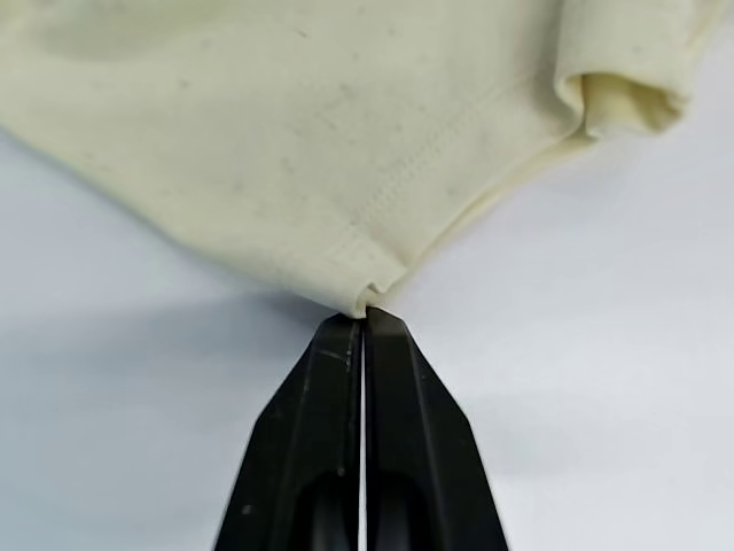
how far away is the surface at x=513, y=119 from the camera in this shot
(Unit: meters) 0.079 metres
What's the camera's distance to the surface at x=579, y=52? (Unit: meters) 0.065 metres
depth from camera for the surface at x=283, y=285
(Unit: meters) 0.087 metres
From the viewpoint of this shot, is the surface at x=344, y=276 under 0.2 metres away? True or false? true
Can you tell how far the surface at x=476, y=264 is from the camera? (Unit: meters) 0.088 metres
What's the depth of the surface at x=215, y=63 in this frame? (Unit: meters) 0.083 metres
